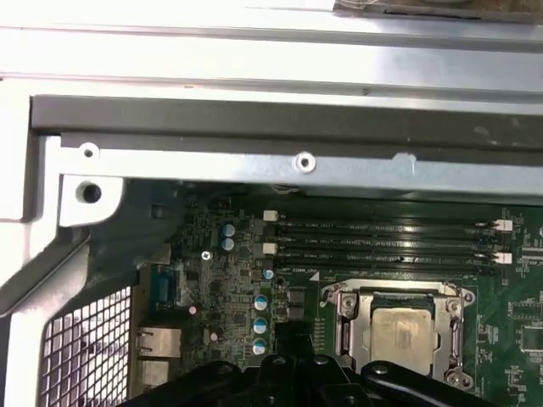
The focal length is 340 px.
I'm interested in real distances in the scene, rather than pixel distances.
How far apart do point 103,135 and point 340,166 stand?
5.5 centimetres

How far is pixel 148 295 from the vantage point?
0.209 m

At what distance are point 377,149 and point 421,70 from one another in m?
0.218

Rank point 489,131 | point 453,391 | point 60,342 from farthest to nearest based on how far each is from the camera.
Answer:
point 60,342 > point 453,391 > point 489,131

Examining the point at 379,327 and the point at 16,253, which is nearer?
the point at 16,253

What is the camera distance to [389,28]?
0.833 ft

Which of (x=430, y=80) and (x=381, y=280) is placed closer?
(x=381, y=280)

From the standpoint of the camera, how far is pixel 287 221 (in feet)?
0.728

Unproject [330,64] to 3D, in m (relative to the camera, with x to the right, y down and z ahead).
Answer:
(0.046, -0.108, 0.253)

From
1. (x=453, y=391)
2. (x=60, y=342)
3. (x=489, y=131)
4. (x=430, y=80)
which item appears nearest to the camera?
(x=489, y=131)

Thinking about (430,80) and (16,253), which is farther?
(430,80)

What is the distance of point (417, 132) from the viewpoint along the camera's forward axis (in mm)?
76

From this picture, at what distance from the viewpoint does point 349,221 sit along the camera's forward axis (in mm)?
224

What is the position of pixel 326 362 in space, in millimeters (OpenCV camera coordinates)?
(19, 53, 114)

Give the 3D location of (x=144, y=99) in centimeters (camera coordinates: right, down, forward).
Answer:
(-2.8, -2.4, 7.6)

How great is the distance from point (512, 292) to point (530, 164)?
0.191 metres

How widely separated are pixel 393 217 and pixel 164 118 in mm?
184

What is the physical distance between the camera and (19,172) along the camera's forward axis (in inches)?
2.99

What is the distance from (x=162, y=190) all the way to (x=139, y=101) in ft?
0.231

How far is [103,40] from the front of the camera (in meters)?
0.251

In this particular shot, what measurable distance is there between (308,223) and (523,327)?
6.31 inches

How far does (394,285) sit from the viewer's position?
0.729 ft

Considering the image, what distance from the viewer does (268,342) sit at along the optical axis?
0.218 m
